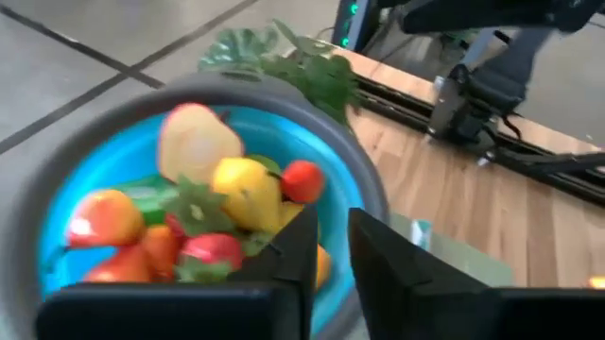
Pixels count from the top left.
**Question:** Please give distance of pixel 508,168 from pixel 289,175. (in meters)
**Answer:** It's about 0.516 m.

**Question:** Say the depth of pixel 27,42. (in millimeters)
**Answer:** Close to 1959 mm.

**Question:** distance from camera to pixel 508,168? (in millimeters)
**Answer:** Looks like 557 mm.

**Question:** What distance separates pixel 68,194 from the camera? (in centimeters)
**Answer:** 17.8 cm, roughly.

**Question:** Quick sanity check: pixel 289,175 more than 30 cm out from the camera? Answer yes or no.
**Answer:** No.

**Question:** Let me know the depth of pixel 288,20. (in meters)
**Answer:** About 2.613 m.

